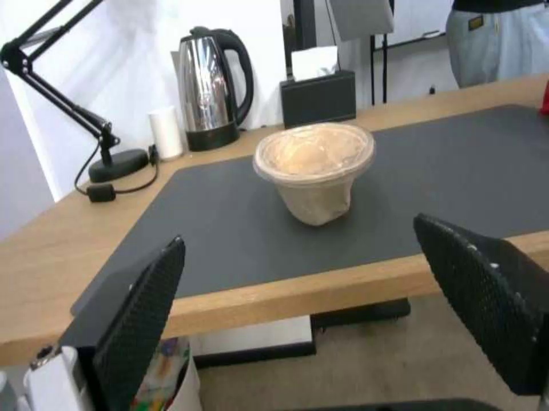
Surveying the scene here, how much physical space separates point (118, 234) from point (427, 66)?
3039 mm

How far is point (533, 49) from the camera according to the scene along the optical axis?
3.252 ft

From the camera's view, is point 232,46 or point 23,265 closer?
point 23,265

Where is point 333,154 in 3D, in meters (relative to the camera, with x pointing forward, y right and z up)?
(0.403, 0.088, 0.061)

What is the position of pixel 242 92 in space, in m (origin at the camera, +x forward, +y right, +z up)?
(0.833, -0.093, 0.266)

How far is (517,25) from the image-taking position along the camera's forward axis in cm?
100.0

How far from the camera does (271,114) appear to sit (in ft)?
2.82

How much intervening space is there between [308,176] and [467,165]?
0.884 ft

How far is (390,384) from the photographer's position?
1106 mm

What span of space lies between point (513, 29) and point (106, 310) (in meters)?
1.41

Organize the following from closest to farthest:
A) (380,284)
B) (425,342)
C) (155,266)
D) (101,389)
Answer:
(101,389) → (155,266) → (380,284) → (425,342)

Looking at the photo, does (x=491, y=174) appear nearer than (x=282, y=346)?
Yes

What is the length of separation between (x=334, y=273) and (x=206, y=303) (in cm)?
12.3

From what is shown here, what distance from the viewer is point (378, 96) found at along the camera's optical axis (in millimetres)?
2730

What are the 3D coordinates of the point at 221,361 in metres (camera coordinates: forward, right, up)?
(1.291, -0.242, -0.527)

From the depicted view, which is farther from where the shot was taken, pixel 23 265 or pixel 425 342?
pixel 425 342

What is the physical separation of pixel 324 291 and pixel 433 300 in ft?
4.62

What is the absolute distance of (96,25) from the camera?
0.80 metres

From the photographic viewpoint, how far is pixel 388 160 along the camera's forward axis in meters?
0.47

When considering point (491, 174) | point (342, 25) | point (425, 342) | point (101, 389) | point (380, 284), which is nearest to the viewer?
point (101, 389)

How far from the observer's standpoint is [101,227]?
18.05 inches

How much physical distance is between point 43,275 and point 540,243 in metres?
0.55

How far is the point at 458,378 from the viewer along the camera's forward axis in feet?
3.55
